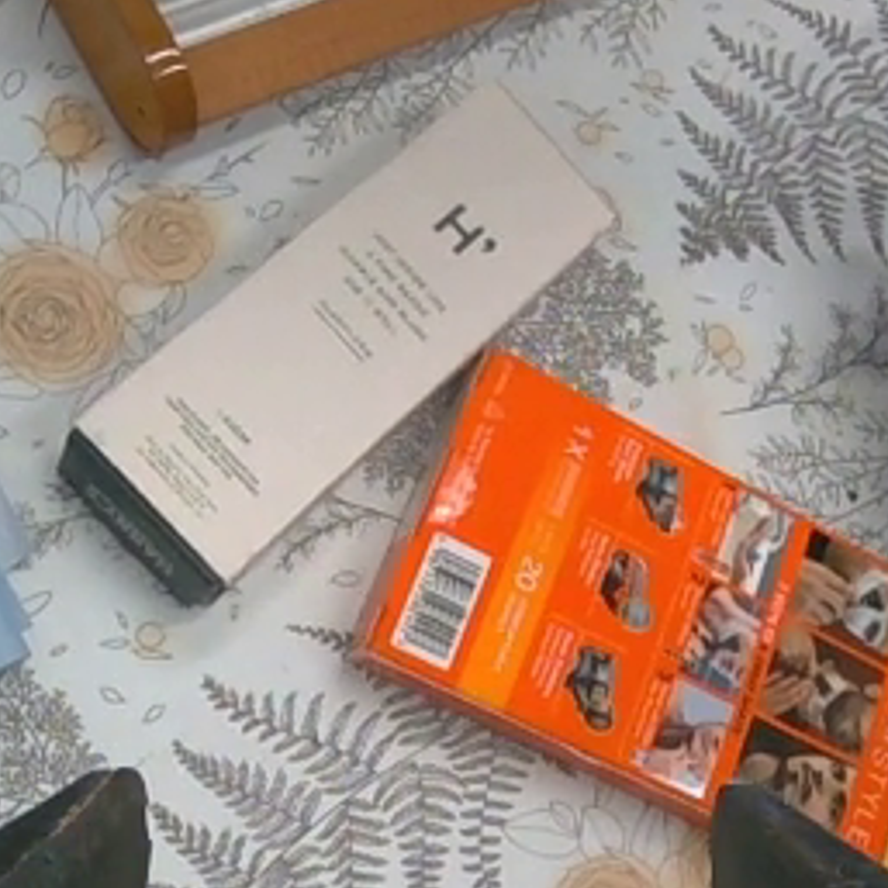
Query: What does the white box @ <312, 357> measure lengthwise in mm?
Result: 169
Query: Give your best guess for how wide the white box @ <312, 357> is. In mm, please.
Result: 55
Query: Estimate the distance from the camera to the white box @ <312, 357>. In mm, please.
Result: 361
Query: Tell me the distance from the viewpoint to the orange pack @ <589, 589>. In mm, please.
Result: 391
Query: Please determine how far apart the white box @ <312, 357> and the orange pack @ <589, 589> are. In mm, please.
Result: 102
